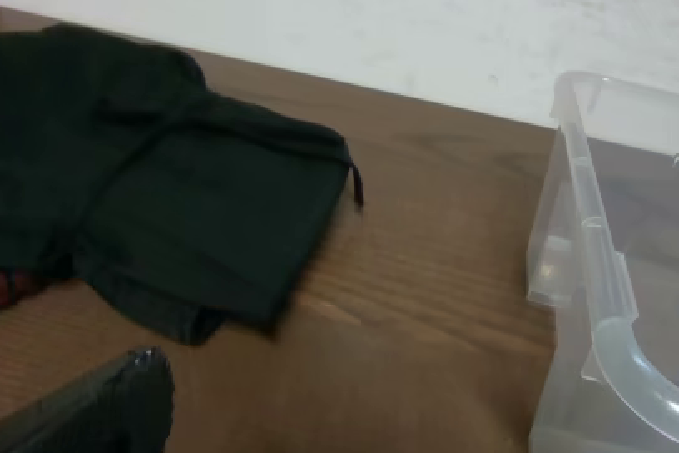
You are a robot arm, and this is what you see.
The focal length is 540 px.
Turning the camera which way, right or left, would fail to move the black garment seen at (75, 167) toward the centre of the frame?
Right.
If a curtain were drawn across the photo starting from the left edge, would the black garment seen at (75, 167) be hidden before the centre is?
Yes.
